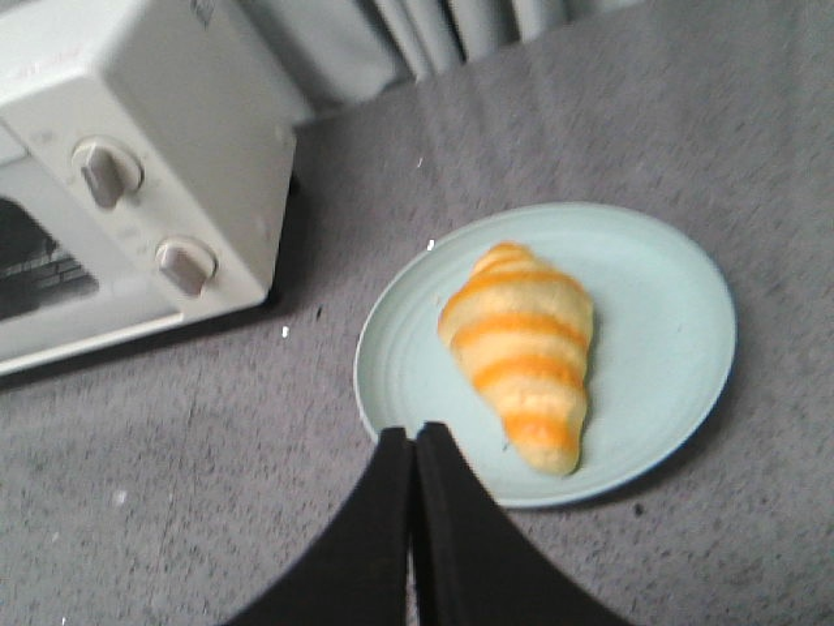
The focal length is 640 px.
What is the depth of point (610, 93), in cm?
51.7
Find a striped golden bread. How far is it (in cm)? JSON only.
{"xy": [516, 326], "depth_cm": 32.2}
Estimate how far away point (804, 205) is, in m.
0.373
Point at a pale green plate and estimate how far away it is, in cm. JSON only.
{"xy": [665, 342], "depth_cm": 33.7}
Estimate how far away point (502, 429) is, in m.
0.335
